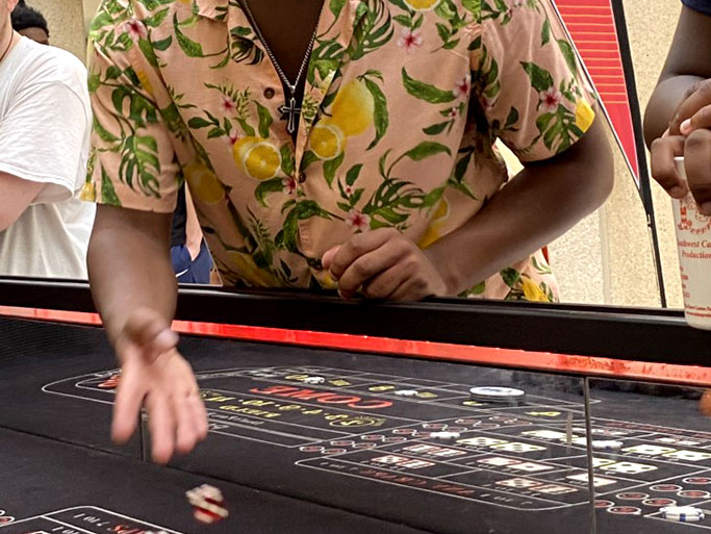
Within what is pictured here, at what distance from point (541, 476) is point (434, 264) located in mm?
277

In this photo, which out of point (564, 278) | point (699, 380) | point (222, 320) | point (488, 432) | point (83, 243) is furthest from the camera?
point (564, 278)

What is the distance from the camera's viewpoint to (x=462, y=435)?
1.37 m

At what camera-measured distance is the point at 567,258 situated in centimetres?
584

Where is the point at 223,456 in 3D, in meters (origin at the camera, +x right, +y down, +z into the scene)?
(-0.15, 0.22, 1.60)

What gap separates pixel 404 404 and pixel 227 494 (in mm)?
236

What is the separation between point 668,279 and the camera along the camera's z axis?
617 cm

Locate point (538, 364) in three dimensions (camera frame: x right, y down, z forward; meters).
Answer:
(0.17, 0.09, 1.29)

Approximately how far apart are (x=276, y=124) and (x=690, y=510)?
628mm

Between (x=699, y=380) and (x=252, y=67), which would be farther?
(x=252, y=67)

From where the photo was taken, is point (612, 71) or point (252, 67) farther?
point (612, 71)

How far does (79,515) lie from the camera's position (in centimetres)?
147

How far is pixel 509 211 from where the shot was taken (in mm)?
1559

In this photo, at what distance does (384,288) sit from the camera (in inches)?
56.2

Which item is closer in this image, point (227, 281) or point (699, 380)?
point (699, 380)

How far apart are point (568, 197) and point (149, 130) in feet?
1.57

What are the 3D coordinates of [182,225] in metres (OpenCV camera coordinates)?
(-0.49, -0.12, 3.90)

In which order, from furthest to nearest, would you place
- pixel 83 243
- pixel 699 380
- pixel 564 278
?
pixel 564 278
pixel 83 243
pixel 699 380

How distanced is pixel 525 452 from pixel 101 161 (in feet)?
1.88

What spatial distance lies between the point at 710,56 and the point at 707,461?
1.51ft

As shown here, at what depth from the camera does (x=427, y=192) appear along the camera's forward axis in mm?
1576

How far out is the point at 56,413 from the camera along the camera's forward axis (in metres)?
1.87

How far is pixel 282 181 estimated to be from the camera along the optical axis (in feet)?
5.07
